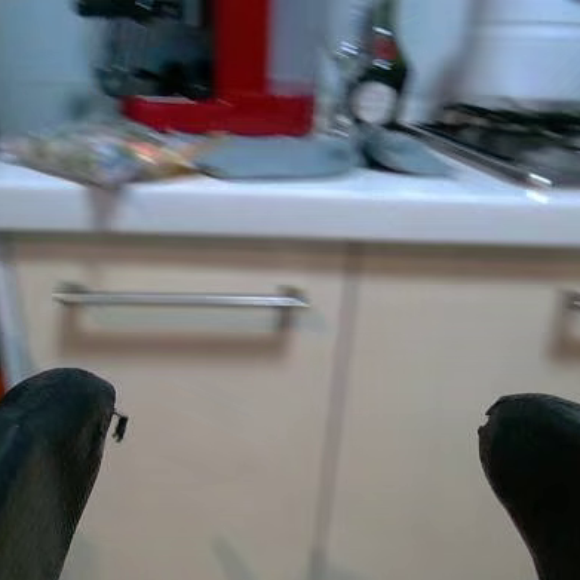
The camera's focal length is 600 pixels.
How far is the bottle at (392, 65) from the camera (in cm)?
85.7
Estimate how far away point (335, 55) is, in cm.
81.1
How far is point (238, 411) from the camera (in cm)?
56.6
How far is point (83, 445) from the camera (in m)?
0.090
